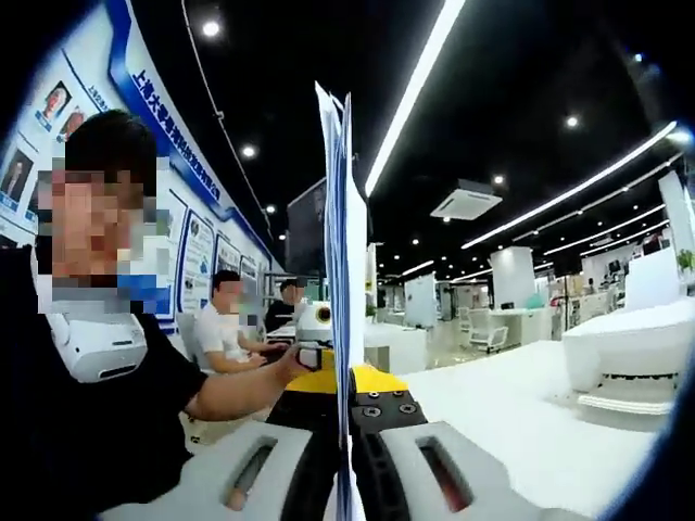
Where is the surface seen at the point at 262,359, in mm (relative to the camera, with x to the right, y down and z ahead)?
(-578, 658, 1401)

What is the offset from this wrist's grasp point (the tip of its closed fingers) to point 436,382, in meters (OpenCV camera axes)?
(0.257, 0.300, 0.455)

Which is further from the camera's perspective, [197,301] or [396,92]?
[197,301]

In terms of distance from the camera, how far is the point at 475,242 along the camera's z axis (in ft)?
15.562

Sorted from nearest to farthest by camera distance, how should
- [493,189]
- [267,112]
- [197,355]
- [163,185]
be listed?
1. [197,355]
2. [163,185]
3. [267,112]
4. [493,189]

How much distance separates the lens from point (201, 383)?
35.2 centimetres

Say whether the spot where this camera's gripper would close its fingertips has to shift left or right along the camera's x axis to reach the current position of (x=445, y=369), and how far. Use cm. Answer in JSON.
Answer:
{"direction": "right", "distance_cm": 34.5}

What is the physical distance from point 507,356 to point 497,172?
3161mm

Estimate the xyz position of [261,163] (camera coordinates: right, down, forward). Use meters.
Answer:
(-1.216, -1.441, 2.883)

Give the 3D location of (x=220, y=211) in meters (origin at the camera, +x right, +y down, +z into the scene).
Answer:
(-1.652, -0.701, 2.639)

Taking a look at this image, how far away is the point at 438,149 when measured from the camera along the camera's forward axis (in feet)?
8.281

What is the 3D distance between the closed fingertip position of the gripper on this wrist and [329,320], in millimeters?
221

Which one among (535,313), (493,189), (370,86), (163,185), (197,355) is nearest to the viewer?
(197,355)

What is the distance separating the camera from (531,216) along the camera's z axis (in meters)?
3.680

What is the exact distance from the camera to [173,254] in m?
1.594

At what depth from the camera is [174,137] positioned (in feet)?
4.409

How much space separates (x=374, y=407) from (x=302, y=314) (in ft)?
0.948

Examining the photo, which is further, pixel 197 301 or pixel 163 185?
pixel 197 301

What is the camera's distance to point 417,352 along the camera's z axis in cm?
203.0

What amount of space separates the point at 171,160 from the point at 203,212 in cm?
85.4

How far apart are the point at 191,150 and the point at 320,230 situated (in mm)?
1847

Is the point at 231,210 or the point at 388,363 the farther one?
the point at 231,210

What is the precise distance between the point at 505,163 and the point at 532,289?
3920 mm

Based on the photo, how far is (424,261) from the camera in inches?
202.39

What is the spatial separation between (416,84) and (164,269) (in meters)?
2.509

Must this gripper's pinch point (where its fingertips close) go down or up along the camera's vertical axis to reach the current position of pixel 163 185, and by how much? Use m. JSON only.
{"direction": "up", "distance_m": 0.712}

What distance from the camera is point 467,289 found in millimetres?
4871
